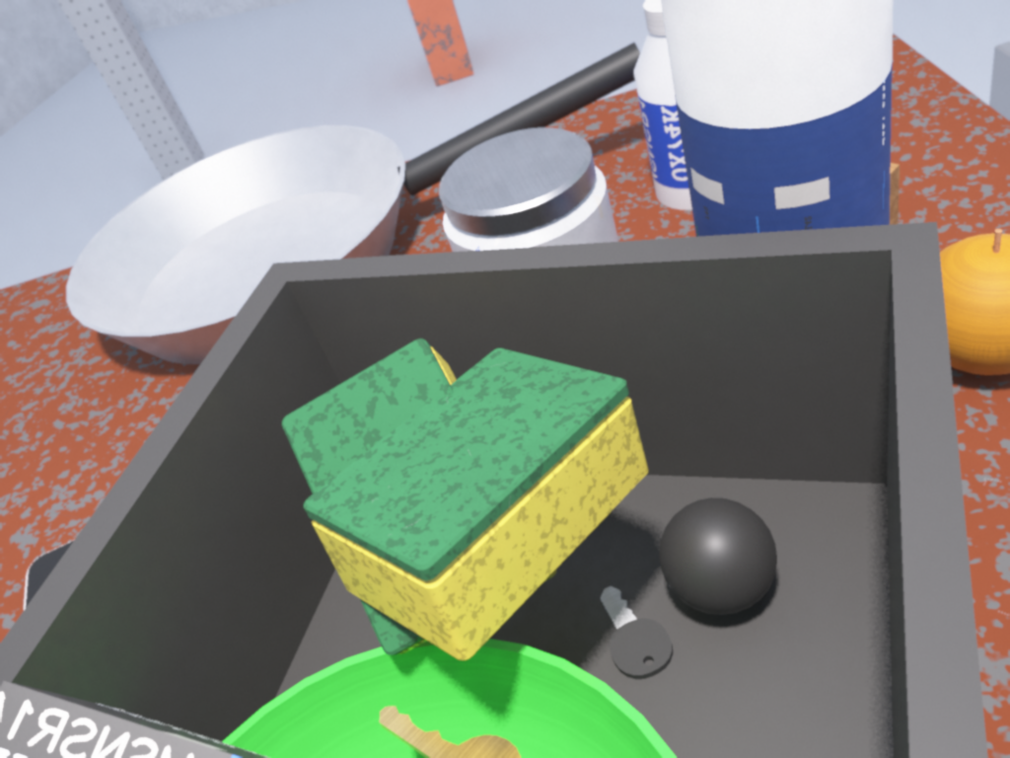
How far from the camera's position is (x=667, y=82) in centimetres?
49.5

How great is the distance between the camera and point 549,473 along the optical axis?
266 mm

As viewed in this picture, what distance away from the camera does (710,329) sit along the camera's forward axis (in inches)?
13.04

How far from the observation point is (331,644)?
14.90 inches

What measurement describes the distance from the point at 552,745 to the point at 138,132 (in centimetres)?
259.6

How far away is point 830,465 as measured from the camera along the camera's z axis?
365 millimetres

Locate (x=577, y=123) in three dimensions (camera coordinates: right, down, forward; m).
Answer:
(0.054, -0.190, 0.668)

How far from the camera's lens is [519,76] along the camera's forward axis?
98.93 inches

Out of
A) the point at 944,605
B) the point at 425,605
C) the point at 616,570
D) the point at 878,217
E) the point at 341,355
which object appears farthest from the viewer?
the point at 341,355

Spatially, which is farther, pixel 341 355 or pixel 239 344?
pixel 341 355

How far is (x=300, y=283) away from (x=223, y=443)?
0.250 feet

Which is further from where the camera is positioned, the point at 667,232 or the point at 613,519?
the point at 667,232

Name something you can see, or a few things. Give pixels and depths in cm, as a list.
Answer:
- pan (275,216): 68.0 cm
- sponge (480,495): 25.5 cm

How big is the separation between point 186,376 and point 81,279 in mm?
119

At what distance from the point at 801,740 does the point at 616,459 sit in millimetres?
114

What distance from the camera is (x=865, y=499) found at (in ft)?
1.183

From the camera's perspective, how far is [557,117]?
57.7 centimetres

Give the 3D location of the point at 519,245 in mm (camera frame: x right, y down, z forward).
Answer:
(7, -63, 423)
